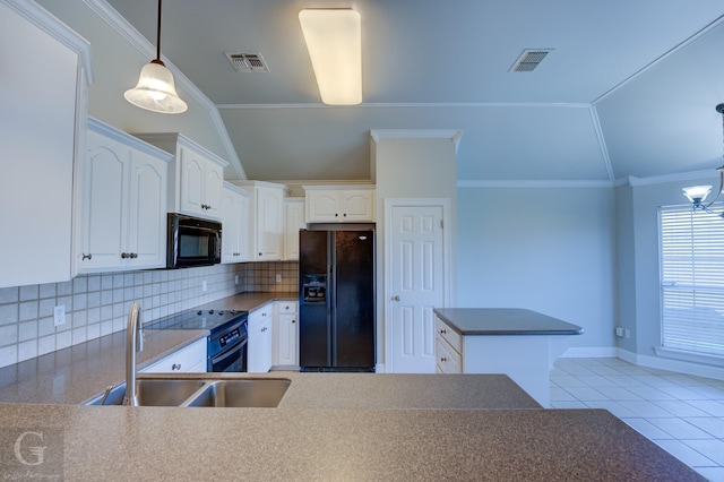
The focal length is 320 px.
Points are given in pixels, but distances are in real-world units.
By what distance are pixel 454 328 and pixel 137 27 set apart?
323cm

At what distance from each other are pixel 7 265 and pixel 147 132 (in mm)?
1630

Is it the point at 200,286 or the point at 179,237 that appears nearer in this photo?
the point at 179,237

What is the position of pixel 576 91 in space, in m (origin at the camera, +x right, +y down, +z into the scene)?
(2.24, -1.57, 3.30)

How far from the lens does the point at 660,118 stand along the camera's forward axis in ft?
11.0

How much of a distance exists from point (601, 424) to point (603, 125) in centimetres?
418

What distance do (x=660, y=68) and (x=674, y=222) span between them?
2.11 m

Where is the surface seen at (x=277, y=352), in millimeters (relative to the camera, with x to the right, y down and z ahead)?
(-1013, 1339, 3793)

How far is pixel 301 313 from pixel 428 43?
2.99 metres

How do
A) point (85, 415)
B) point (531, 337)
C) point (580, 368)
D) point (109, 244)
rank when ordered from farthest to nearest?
point (580, 368) > point (531, 337) > point (109, 244) > point (85, 415)

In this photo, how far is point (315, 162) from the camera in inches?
171

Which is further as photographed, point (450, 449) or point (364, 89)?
point (364, 89)

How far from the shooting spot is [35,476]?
0.58m

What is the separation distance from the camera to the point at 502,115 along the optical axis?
3.71m

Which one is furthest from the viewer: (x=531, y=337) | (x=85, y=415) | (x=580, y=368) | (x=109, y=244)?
(x=580, y=368)

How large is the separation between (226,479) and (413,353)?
3441mm

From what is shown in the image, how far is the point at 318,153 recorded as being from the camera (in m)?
4.21

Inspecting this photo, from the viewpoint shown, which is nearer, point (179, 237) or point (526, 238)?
point (179, 237)

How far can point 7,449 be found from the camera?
667 mm

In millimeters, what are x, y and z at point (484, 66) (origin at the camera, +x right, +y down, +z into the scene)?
(1118, -1592, 2875)

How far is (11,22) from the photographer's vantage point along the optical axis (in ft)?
3.77

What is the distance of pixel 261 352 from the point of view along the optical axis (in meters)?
3.44

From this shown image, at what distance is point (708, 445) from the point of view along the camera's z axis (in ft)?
8.29
